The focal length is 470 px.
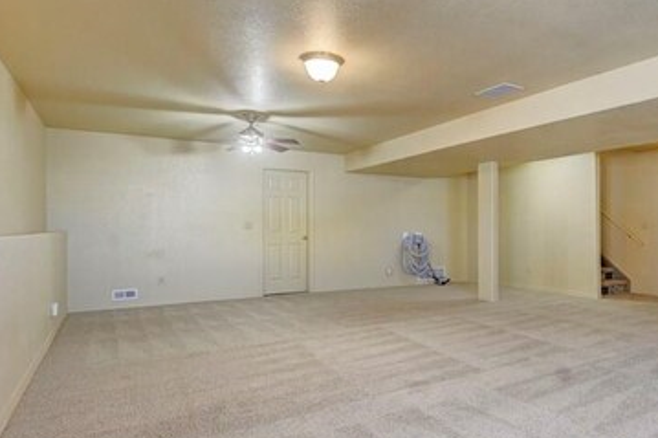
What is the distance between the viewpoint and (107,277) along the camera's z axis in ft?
24.2

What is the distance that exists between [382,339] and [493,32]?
121 inches

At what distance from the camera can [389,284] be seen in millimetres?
9087

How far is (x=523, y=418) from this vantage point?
2.61 meters

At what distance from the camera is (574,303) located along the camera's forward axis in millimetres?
6488

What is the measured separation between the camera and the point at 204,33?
3521 millimetres

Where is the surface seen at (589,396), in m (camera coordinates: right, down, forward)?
(1.77, 1.21, 2.87)

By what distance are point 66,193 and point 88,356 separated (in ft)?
10.7

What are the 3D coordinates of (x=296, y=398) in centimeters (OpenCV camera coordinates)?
(-19, 123, 327)

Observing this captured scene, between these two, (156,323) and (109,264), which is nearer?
(156,323)

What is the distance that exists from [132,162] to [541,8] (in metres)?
6.26

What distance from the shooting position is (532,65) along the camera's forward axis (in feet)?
12.1

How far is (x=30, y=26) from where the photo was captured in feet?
12.0

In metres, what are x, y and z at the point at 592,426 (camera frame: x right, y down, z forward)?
(1.53, 1.20, 2.44)

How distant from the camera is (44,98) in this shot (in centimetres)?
555

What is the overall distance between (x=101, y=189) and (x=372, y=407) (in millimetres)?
5728

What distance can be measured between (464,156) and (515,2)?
4178 mm

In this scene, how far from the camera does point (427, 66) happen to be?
3.89m

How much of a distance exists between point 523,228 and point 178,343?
634cm

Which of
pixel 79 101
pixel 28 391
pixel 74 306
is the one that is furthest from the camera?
pixel 74 306

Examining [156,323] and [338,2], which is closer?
[338,2]

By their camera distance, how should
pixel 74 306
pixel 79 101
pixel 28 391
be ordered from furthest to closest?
pixel 74 306, pixel 79 101, pixel 28 391
